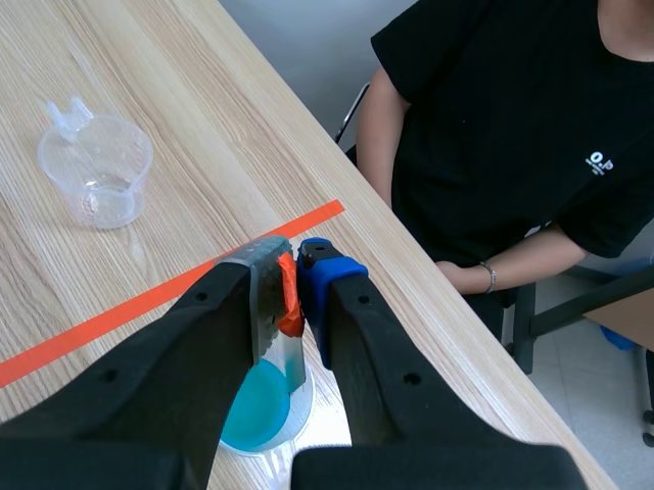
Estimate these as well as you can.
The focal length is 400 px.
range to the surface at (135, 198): 38.3 cm
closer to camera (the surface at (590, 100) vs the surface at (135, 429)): the surface at (135, 429)
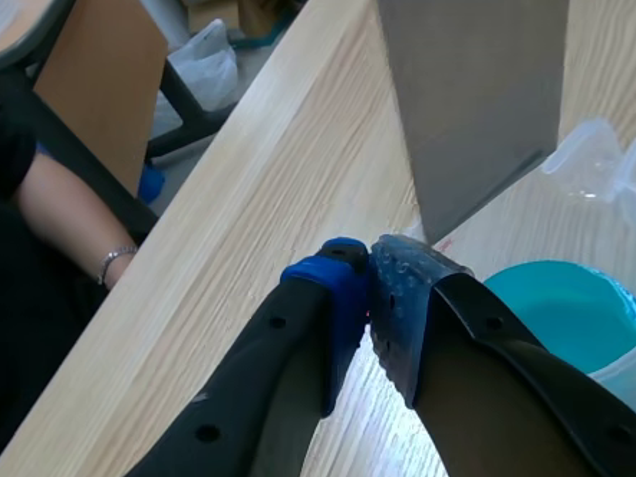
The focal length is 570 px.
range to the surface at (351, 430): 26.7 cm
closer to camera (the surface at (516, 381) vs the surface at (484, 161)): the surface at (516, 381)
